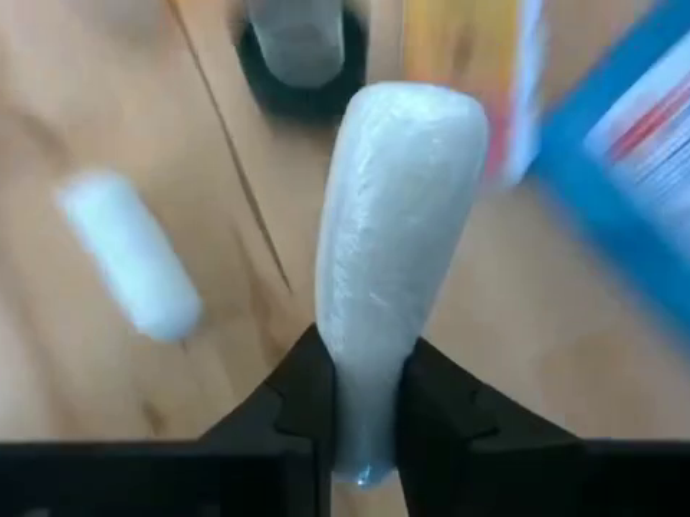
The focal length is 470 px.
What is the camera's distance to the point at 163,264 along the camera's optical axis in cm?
20.8

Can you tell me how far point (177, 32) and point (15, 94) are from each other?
98mm

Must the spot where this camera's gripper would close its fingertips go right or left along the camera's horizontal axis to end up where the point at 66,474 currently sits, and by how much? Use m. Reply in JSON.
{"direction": "left", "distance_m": 0.024}

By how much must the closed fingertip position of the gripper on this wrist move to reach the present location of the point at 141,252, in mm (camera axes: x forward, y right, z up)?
(94, -95, 23)

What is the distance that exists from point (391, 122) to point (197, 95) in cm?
20.2

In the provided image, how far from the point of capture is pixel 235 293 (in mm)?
233

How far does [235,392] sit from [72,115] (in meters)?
0.175

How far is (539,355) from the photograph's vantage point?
8.93 inches

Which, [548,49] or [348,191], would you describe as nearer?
[348,191]

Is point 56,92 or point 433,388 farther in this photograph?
point 56,92

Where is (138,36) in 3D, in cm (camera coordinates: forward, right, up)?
(25.1, -11.5, 12.4)

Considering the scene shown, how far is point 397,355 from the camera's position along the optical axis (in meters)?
0.086

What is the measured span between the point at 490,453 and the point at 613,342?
0.673 ft

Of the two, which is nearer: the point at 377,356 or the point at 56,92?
the point at 377,356

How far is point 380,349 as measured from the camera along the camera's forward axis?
8.4 centimetres

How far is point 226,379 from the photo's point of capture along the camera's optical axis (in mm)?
227

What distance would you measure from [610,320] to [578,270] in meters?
0.028

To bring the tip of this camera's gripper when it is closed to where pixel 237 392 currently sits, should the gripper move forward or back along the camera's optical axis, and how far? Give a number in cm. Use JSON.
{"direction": "forward", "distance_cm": 11.7}

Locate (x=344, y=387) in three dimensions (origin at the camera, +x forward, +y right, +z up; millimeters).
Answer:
(84, 0, -23)

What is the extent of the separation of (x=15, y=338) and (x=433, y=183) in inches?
9.53

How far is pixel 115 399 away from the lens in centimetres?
22.6

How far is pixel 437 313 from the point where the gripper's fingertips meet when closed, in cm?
12.8

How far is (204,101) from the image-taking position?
0.806 feet

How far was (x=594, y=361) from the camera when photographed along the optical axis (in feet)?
0.741

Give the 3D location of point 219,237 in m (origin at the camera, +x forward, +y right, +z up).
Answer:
(0.236, -0.065, 0.011)
